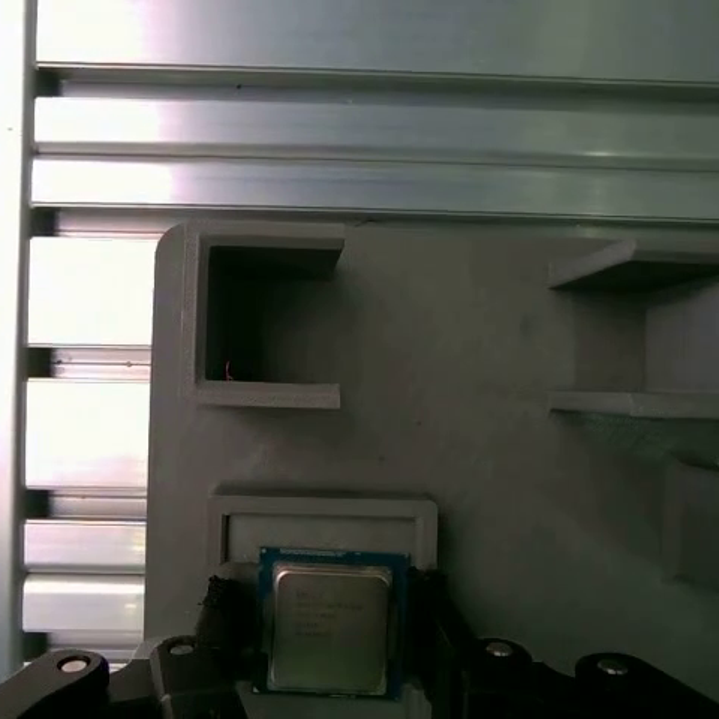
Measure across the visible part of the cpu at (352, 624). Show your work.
True span ≈ 3.6 cm
Opposite edges: (261, 619), (406, 627)
Span in the image = √((406 − 261)² + (627 − 619)²) = 145 px
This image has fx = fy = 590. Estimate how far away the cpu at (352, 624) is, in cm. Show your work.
Depth = focal length × true span ÷ span in the image = 590 × 3.6 ÷ 145 = 14.6 cm
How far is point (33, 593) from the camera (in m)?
0.167
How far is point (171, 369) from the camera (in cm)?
16.2
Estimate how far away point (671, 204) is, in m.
0.171
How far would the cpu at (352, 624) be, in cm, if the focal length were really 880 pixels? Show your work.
Depth = focal length × true span ÷ span in the image = 880 × 3.6 ÷ 145 = 21.8 cm
